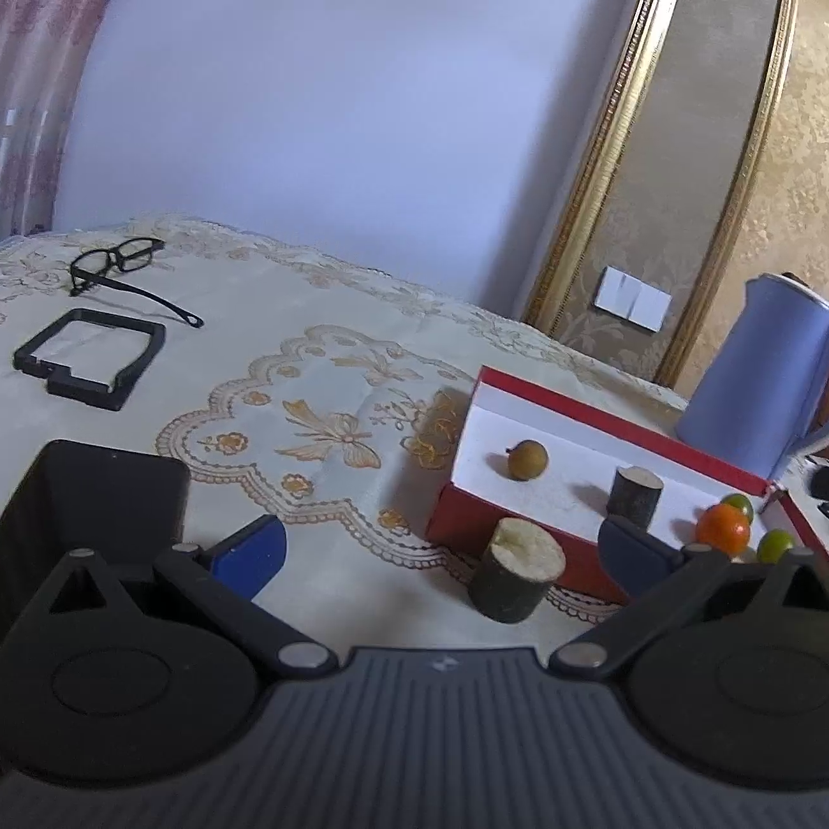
### From the camera's view, does putting your hand on the left side of the yellow fruit at (529, 458) and pushing move the yellow fruit at (529, 458) toward the blue kettle?
yes

### On the horizontal interval spanning the centers of the yellow fruit at (529, 458) and the blue kettle, which end, right or left, is the yellow fruit at (529, 458) at?
left

### Of the statements the blue kettle is nearer or the yellow fruit at (529, 458) is nearer, regarding closeness to the lens, which one holds?
the yellow fruit is nearer

### In a depth map from this camera where larger values mean farther, would the blue kettle have a larger value than the orange fruit at (724, 528)?
yes

